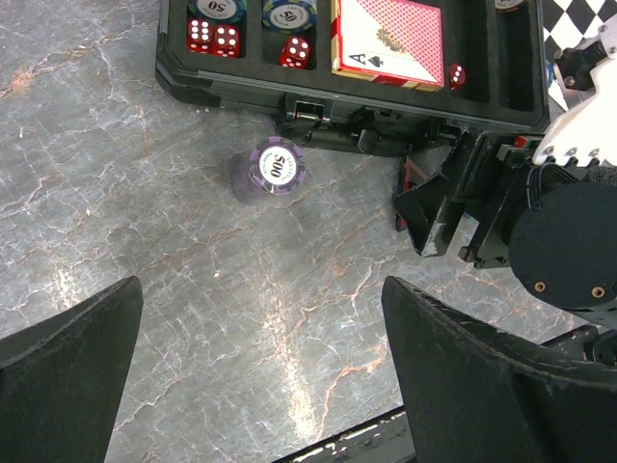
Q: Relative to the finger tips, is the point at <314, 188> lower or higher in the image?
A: Higher.
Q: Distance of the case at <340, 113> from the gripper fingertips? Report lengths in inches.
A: 8.3 inches.
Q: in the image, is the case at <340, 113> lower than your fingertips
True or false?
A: False.
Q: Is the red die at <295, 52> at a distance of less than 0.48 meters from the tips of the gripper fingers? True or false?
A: True
